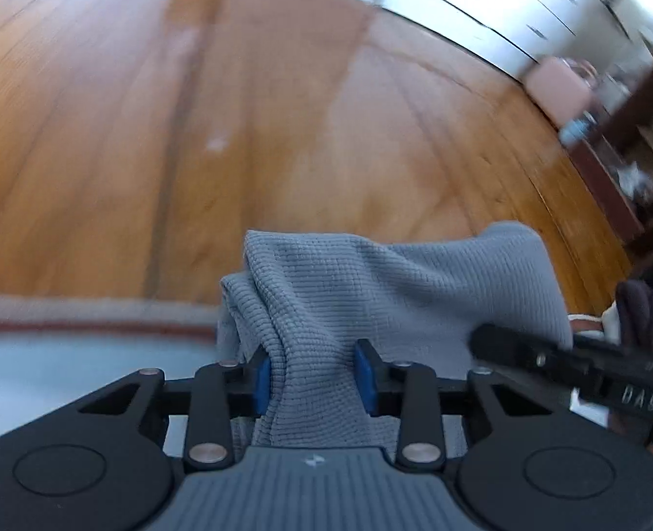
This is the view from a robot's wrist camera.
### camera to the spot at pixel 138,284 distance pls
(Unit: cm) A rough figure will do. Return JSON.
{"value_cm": 23}

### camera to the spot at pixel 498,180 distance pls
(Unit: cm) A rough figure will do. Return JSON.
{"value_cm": 54}

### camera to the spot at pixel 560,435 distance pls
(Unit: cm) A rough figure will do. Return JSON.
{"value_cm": 6}

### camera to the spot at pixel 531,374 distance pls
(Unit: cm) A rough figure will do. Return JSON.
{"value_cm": 18}

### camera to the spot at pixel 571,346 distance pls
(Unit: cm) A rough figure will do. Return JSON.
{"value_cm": 18}

